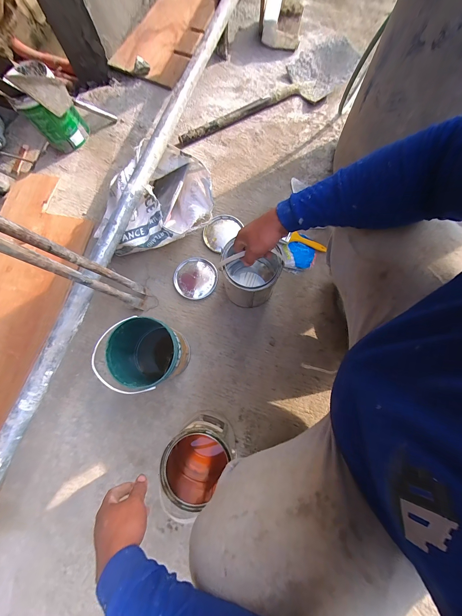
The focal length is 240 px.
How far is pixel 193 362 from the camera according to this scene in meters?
0.769

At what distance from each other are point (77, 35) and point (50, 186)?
57.8 centimetres

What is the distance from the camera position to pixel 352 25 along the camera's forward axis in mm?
1058

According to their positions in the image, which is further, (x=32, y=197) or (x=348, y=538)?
(x=32, y=197)

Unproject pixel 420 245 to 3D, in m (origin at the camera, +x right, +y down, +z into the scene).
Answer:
(0.295, -0.098, 0.375)

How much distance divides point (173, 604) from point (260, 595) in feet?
0.307

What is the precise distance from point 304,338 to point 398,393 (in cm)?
55.2

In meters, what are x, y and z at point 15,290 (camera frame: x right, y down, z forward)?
(-0.731, -0.059, 0.813)

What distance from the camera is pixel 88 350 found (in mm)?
787

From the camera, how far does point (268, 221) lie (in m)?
0.431

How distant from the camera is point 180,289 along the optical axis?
32.17 inches

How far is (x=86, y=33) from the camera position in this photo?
0.887 metres

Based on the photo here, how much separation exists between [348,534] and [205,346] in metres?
0.556

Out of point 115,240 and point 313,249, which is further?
point 313,249

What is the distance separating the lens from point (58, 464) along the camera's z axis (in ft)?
2.338

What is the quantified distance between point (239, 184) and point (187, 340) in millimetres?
609

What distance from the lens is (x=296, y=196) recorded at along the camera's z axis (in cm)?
40.8

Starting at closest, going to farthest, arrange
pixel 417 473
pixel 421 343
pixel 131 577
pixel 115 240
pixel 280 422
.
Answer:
pixel 417 473, pixel 421 343, pixel 131 577, pixel 115 240, pixel 280 422

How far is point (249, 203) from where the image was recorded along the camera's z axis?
89.2 cm

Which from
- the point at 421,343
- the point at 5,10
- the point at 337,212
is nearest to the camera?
the point at 421,343

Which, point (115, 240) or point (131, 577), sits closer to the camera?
point (131, 577)

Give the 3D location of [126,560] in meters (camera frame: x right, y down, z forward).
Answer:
(-0.127, 0.307, 0.292)

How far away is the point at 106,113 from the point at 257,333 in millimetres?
993
